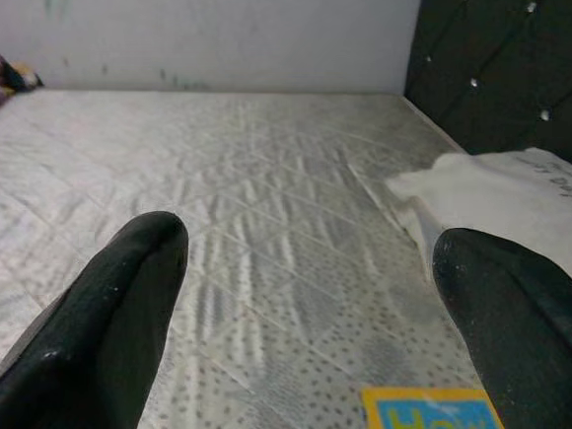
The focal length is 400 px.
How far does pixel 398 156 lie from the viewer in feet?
3.304

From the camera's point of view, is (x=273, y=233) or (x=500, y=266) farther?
(x=273, y=233)

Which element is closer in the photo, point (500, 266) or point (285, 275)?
point (500, 266)

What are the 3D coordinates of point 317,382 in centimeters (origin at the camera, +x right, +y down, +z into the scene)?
(3.8, 20.3, 47.9)

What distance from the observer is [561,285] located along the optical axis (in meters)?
0.068

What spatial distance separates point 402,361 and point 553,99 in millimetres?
594

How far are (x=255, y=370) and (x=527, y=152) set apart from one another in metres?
0.626

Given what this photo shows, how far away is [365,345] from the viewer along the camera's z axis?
0.529m

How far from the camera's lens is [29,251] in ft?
2.127

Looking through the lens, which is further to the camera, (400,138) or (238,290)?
(400,138)

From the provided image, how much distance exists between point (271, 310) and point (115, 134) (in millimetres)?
719

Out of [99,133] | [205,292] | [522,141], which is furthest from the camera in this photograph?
[99,133]

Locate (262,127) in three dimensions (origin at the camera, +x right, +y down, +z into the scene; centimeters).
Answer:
(-6.3, -24.3, 112.0)

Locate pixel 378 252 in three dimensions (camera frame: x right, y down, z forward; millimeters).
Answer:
(162, 68, 693)

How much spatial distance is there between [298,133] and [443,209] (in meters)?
0.574

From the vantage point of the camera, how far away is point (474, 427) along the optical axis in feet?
1.455

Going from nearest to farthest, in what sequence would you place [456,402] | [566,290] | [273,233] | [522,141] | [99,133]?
1. [566,290]
2. [456,402]
3. [273,233]
4. [522,141]
5. [99,133]

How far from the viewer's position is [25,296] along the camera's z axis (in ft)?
1.869

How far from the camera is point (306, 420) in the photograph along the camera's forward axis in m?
0.439

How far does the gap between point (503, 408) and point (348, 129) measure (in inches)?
43.40

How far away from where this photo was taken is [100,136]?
40.47 inches

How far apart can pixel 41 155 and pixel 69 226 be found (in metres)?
0.331

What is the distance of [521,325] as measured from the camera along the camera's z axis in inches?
2.71
